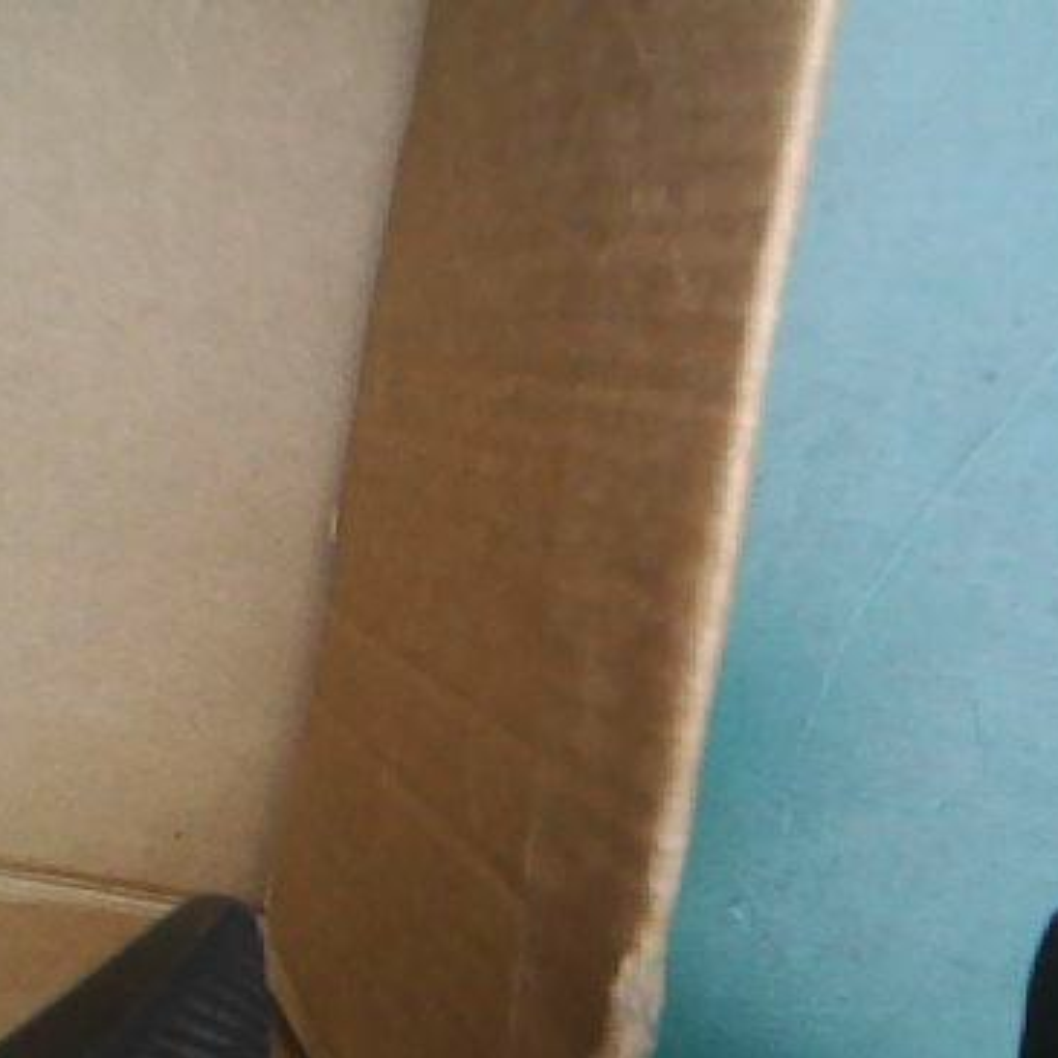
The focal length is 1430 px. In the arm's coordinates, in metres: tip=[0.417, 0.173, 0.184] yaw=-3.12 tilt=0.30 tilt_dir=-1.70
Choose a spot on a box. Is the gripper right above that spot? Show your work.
Box: pixel (71, 291)
Spot straight below the gripper: (646, 1004)
Offset right in the picture ≈ -0.078 m
Offset up in the picture ≈ 0.072 m
Picture right, in the arm's axes = (cos(yaw), sin(yaw)) = (cos(-3.12), sin(-3.12)) = (-1.000, -0.022)
Picture up, in the arm's axes = (-sin(yaw), cos(yaw)) = (0.022, -1.000)
Move = offset right * picture right + offset up * picture up = -0.078 * (-1.000, -0.022) + 0.072 * (0.022, -1.000) = (0.080, -0.070) m
Target = tip + move = (0.417, 0.173) + (0.080, -0.070) = (0.497, 0.103) m
Distance to move = sqrt(0.080^2 + (-0.070)^2) = 0.106 m
Lined up (within 0.02 m)? 0.106 >= 0.02, so no
